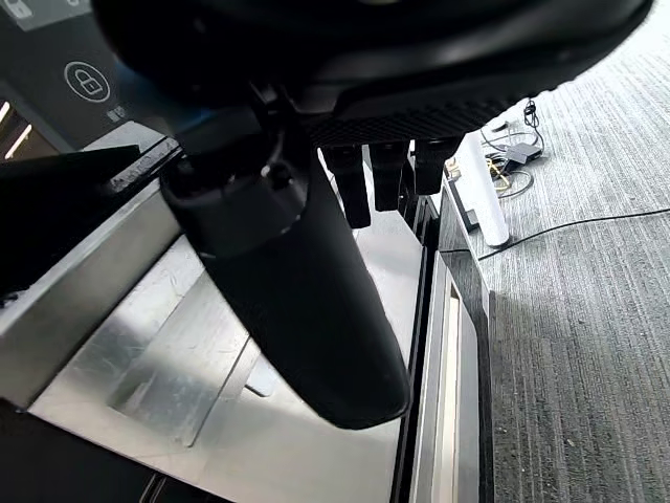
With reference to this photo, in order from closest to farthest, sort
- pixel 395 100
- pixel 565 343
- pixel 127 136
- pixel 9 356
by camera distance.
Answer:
1. pixel 395 100
2. pixel 9 356
3. pixel 127 136
4. pixel 565 343

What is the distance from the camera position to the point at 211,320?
0.13 m

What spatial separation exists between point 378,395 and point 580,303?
891mm

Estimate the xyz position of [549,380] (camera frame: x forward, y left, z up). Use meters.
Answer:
(0.674, -0.459, -0.256)

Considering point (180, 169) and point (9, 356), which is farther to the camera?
point (9, 356)

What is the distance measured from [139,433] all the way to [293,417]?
0.07m

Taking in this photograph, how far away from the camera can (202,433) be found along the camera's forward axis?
0.12 meters

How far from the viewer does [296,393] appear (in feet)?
0.25

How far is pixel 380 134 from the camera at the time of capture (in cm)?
7.1

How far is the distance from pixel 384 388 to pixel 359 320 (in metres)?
0.02

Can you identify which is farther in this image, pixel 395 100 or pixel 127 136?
pixel 127 136

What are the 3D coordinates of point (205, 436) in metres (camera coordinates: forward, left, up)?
(0.119, 0.048, -0.066)

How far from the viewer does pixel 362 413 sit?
0.08 m

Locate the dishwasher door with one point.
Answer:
(273, 420)

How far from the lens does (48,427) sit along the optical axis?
80 mm

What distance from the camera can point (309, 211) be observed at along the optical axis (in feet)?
0.19

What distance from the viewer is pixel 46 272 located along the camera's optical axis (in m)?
0.09

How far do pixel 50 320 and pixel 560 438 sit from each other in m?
0.79
